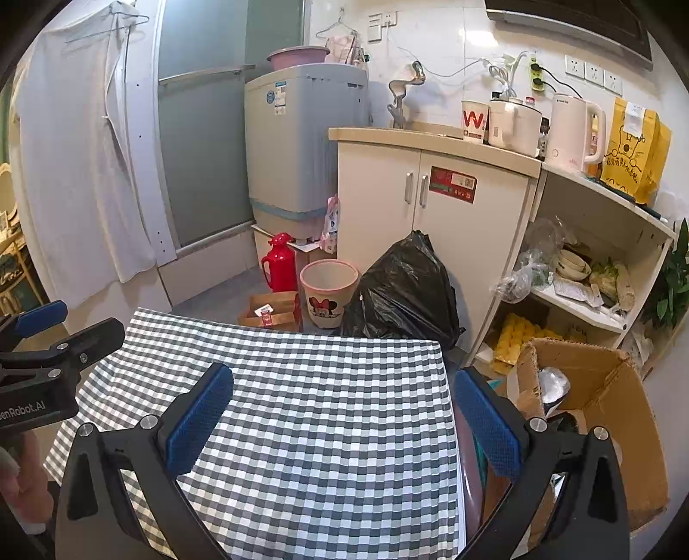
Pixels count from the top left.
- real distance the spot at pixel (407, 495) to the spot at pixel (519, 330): 92 centimeters
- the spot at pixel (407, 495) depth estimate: 21 centimeters
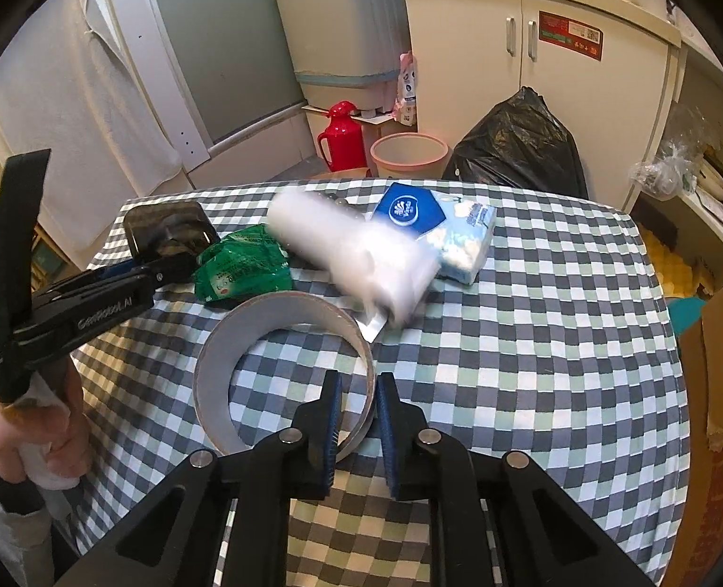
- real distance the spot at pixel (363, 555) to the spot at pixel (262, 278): 15 centimeters
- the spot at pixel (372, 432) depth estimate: 12 centimeters
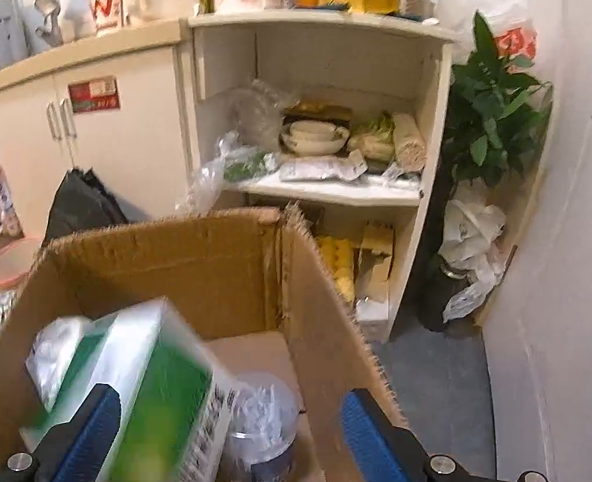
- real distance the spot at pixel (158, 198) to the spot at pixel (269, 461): 70 centimeters
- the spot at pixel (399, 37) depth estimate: 83 centimeters
